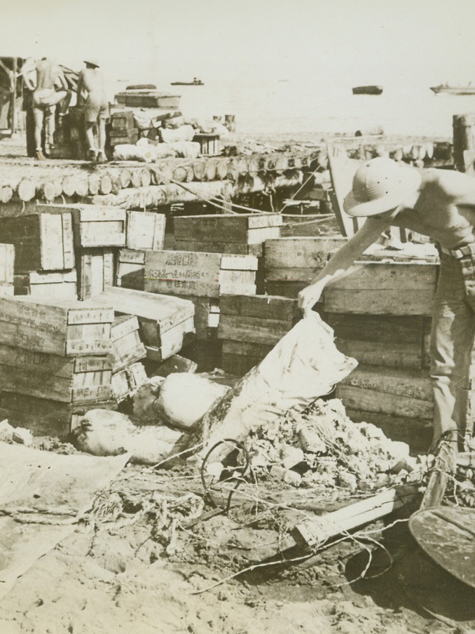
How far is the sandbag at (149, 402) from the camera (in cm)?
613.3
